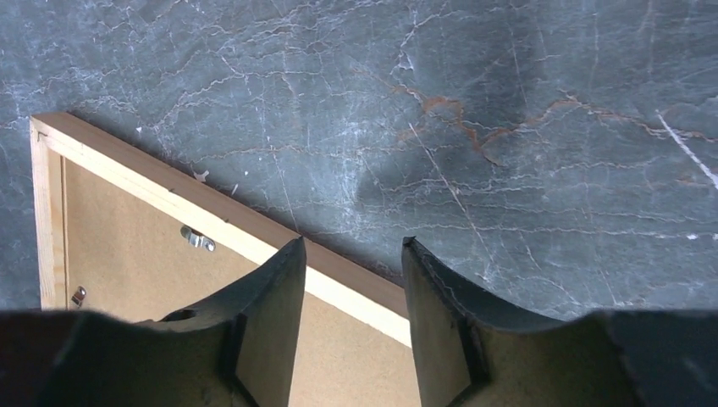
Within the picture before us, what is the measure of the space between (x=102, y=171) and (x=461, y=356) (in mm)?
216

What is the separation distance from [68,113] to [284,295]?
21.3cm

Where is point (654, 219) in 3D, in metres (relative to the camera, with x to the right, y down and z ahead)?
(0.115, 0.006, 0.140)

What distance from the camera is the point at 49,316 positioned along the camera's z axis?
0.034 m

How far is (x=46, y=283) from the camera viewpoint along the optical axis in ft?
0.881

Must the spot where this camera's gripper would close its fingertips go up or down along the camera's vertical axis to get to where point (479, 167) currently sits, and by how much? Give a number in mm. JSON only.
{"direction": "up", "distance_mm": 33}

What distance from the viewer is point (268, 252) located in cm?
18.4

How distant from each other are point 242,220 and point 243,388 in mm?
130

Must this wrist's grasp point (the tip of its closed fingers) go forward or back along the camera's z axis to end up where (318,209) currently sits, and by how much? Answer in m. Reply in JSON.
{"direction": "forward", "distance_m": 0.038}

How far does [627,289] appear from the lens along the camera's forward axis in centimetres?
15.2

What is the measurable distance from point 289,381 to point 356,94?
0.380 feet

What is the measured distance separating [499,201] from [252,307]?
117 mm

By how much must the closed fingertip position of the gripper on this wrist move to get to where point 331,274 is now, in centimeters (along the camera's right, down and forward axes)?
(-1.1, 1.7, 3.0)

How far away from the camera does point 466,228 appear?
0.166m

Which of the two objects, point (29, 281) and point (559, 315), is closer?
point (559, 315)

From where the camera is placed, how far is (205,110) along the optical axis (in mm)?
190

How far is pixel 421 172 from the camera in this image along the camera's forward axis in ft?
0.537

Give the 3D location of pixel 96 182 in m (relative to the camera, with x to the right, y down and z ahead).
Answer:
(-0.167, -0.014, 0.232)

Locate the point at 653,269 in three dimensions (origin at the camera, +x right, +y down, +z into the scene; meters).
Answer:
(0.120, 0.026, 0.146)

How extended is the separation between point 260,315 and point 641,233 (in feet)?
0.486

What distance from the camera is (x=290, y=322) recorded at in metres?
0.114

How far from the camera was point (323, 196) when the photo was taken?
18.4 cm

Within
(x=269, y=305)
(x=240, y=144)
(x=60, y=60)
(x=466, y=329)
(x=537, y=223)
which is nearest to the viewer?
(x=466, y=329)

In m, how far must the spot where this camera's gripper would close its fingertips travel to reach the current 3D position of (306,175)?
0.052

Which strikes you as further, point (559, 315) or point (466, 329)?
point (559, 315)

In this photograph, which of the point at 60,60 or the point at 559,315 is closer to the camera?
the point at 559,315

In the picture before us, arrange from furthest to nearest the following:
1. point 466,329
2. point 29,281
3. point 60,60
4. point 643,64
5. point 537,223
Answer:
1. point 29,281
2. point 60,60
3. point 537,223
4. point 643,64
5. point 466,329
